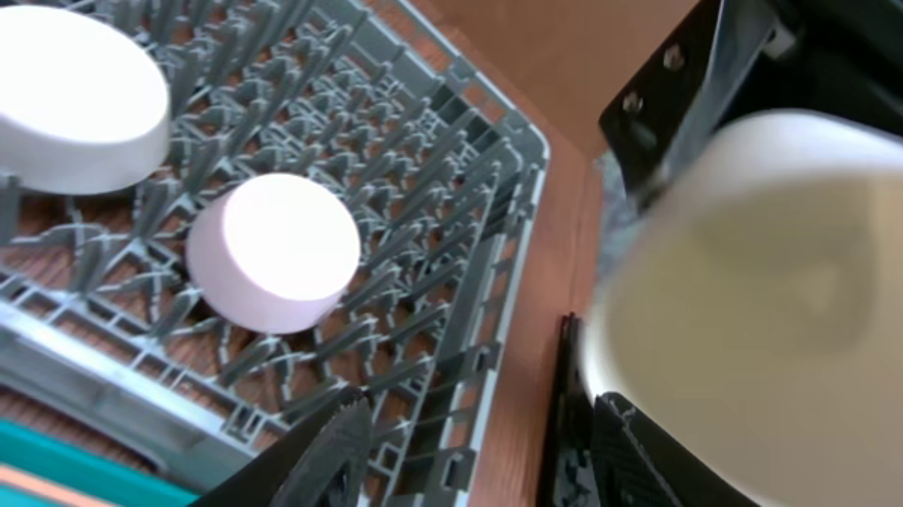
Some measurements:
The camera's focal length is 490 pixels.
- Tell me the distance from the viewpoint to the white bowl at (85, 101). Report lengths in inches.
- 11.0 inches
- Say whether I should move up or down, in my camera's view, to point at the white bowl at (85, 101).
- up
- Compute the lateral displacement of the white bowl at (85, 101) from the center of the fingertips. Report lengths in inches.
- left 9.1 inches
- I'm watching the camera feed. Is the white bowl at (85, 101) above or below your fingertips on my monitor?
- above
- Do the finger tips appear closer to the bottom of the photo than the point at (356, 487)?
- no
